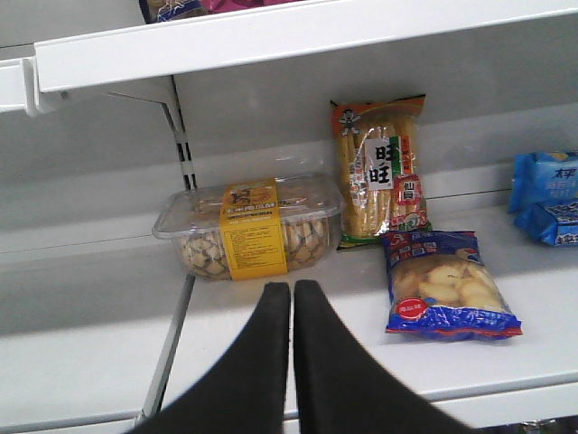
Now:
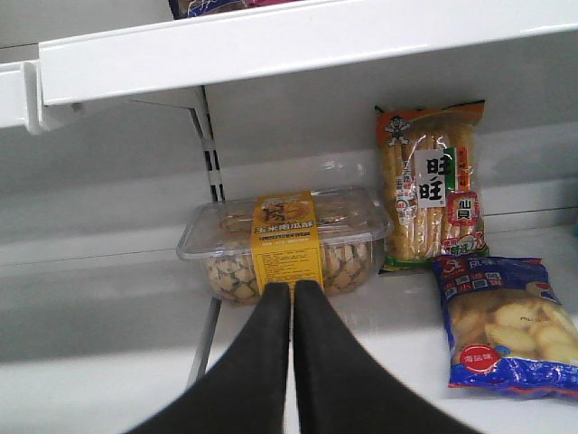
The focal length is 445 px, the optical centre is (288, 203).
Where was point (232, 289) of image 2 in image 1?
[204, 266]
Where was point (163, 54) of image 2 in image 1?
[135, 51]
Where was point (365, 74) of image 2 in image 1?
[320, 72]
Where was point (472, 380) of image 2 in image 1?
[405, 325]
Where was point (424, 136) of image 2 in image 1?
[372, 126]
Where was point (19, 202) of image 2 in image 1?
[3, 194]
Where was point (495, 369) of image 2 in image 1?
[424, 316]
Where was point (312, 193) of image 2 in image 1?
[276, 179]
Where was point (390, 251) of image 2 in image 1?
[346, 230]
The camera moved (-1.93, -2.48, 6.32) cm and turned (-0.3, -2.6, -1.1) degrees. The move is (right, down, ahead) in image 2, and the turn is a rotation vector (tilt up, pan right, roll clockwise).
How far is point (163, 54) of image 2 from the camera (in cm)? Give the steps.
In image 1: (135, 51)
Lens distortion: small
Without the rotation = (135, 51) rotated by (0.3, 2.6, 1.1) degrees = (160, 48)
Disparity in y = 48 - 54 = -6 px, too small to triangulate
Depth by eye ≈ 21.5 cm
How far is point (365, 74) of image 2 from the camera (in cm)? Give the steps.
In image 1: (320, 72)
Lens distortion: small
Without the rotation = (320, 72) rotated by (0.3, 2.6, 1.1) degrees = (343, 70)
Disparity in x = 343 - 365 = -22 px
Pixels from centre = 343 - 288 = 55 px
Depth = (focal length × move right - pixels from centre × move ahead) / disparity = (445 × (-1.93) - 55 × 6.32) / (-22) = (-858.85 - 347.6) / (-22) = -1206.45 / (-22) = 54.8 cm
